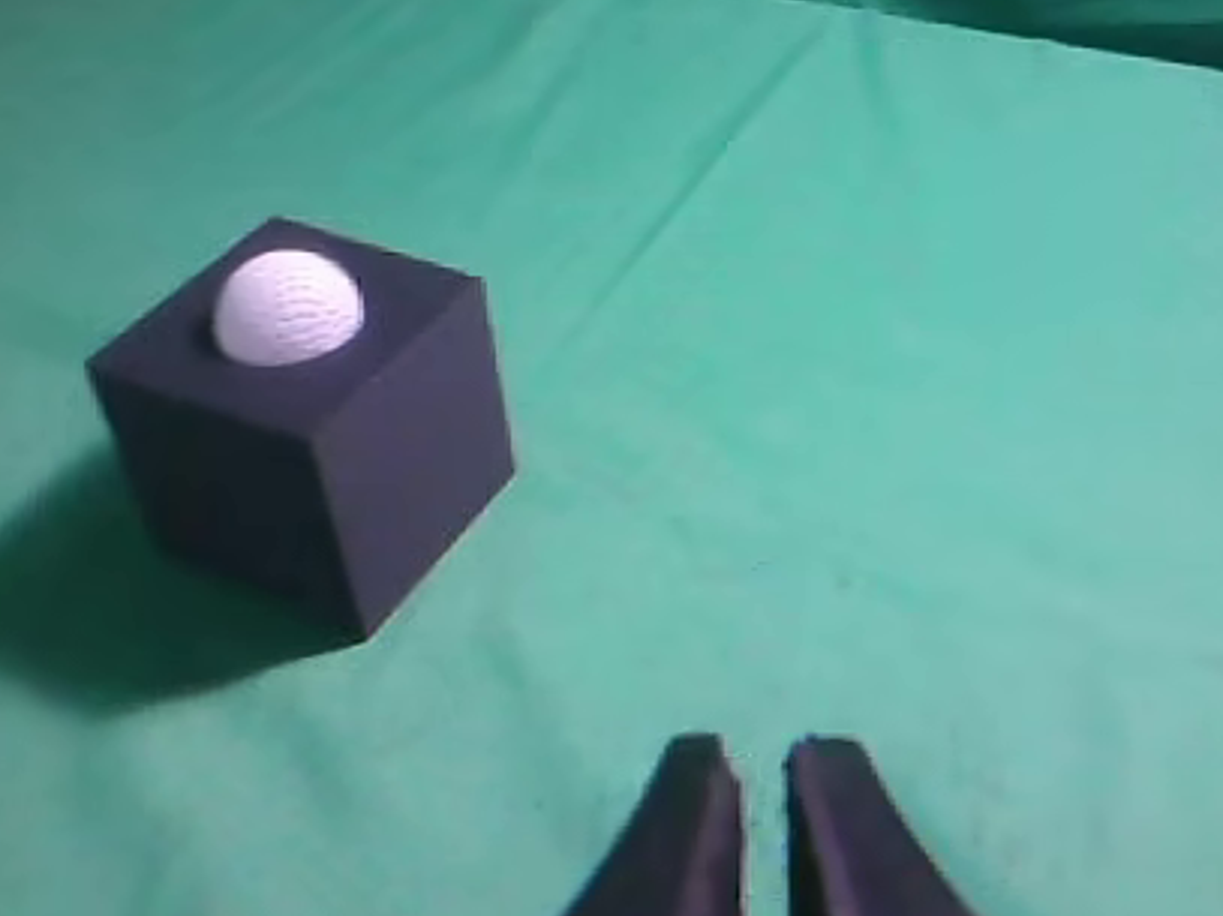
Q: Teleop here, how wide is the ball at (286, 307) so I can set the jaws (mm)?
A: For the ball at (286, 307), the width is 40 mm.
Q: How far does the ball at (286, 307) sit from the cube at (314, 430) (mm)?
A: The cube at (314, 430) and the ball at (286, 307) sit about 44 mm from each other.
